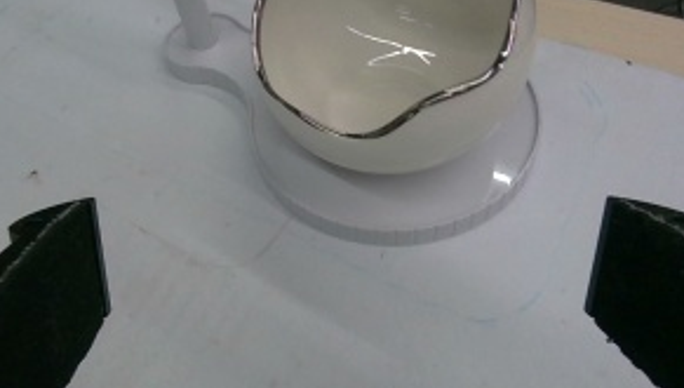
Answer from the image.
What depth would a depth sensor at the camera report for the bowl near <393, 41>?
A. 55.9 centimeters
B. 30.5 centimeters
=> B
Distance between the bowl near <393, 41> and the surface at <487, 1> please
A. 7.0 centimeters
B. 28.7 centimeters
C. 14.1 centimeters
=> A
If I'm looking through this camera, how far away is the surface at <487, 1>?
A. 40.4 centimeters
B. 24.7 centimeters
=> B
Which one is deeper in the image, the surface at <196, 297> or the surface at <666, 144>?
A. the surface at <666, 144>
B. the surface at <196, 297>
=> A
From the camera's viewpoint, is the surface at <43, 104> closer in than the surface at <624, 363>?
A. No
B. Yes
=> A
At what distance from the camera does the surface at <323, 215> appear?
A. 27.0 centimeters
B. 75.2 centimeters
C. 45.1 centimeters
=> A
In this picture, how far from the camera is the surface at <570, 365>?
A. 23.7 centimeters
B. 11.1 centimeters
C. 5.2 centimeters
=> A
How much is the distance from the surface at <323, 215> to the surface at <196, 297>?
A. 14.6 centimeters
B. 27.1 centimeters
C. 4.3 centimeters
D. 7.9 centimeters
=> D
